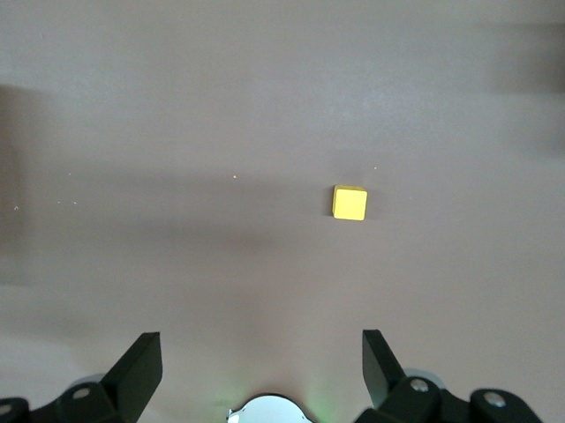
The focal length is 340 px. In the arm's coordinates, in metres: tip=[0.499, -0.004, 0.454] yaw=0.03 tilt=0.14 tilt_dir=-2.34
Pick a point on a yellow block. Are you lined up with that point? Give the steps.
Yellow block: at (350, 198)
Spot straight below the gripper: (300, 192)
Gap right in the image ≈ 0.081 m
Gap up in the image ≈ -0.003 m
Image right, in the arm's axes = (cos(yaw), sin(yaw)) = (cos(0.03), sin(0.03)) = (1.000, 0.030)
Image up, in the arm's axes = (-sin(yaw), cos(yaw)) = (-0.030, 1.000)
Move = gap right * image right + gap up * image up = 0.081 * (1.000, 0.030) + (-0.003) * (-0.030, 1.000) = (0.081, -0.001) m
Target = tip + move = (0.499, -0.004) + (0.081, -0.001) = (0.580, -0.005) m
Distance to move = sqrt(0.081^2 + (-0.001)^2) = 0.081 m
Lined up (within 0.02 m)? 0.081 >= 0.02, so no
